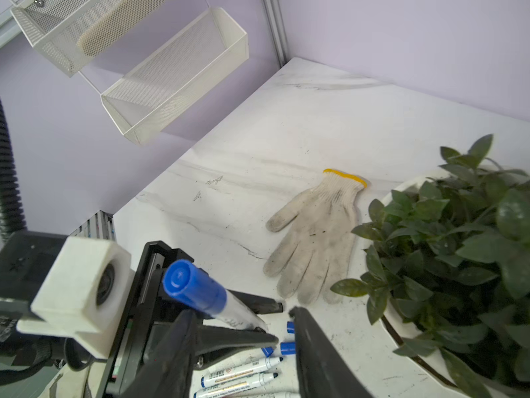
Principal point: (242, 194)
The white work glove's position minus the fingertip position, in camera axes x forward, y left, z up, units of cm: what is it?

(26.0, -11.8, -3.4)

Please determine the vector pointing from the gripper's fingertips to the plant, with components in cm along the camera axes (x forward, y left, z up).

(2.1, -11.7, 2.1)

